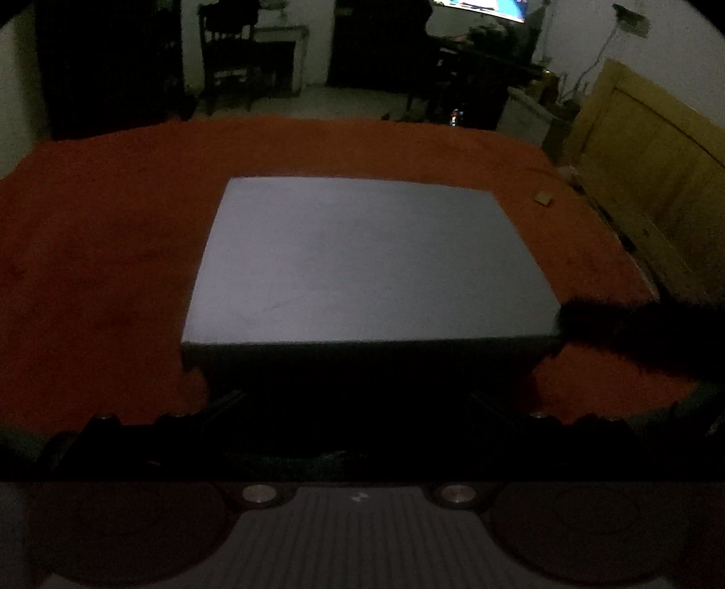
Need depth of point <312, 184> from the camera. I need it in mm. 377mm
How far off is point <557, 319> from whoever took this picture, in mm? 295mm
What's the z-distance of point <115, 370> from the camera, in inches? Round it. 12in
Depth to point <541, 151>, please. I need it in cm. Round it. 98cm
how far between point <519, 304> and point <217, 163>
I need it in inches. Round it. 25in
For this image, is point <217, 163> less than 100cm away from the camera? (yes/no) Yes
